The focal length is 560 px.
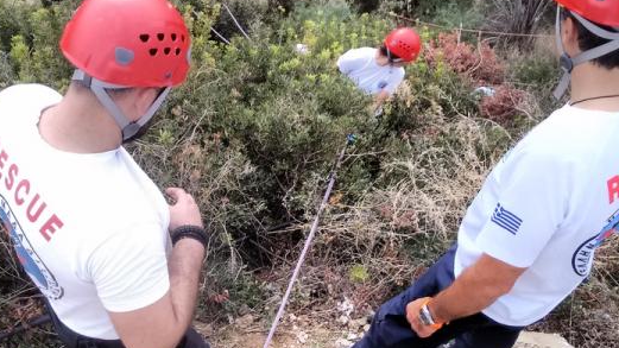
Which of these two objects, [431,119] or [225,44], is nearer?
[431,119]

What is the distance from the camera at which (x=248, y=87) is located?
4541 millimetres

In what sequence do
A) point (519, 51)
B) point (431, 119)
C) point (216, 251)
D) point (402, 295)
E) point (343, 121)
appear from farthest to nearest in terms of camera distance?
point (519, 51)
point (431, 119)
point (343, 121)
point (216, 251)
point (402, 295)

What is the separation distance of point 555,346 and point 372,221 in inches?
50.3

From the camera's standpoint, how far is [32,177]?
1.48m

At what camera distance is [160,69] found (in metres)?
1.54

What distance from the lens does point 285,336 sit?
10.2ft

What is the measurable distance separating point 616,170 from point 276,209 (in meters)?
2.56

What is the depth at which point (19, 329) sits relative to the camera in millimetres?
2827

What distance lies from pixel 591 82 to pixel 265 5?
6.74m

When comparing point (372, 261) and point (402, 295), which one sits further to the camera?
point (372, 261)

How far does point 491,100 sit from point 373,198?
87.6 inches

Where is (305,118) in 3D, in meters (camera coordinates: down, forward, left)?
(-0.38, 3.91, 0.03)

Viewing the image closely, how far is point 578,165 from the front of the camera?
1573 mm

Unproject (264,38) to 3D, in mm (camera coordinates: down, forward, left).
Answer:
(-1291, 5433, 435)

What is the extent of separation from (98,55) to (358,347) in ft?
5.55

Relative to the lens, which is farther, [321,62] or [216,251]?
[321,62]

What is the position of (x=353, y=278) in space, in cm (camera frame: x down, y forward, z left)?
(64, 343, -27)

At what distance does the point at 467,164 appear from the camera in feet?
14.2

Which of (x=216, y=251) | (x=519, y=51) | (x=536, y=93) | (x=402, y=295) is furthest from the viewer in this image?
(x=519, y=51)

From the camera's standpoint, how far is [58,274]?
1506mm

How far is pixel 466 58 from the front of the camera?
20.6 feet

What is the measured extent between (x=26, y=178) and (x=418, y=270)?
2518mm
